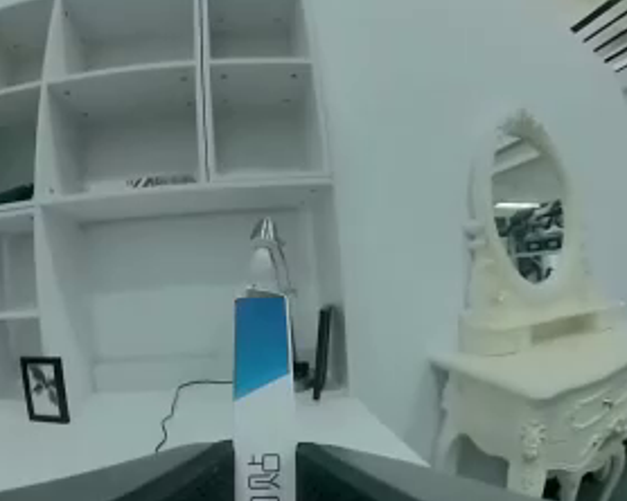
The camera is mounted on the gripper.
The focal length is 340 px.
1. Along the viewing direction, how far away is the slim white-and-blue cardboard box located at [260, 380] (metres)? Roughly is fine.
0.11 m
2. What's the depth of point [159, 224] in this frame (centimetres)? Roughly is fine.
92 cm
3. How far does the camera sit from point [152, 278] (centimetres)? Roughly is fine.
90 cm
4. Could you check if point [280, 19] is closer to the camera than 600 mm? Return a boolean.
false
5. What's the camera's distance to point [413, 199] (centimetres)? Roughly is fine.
110 cm
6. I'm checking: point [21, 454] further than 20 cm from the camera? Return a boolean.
true
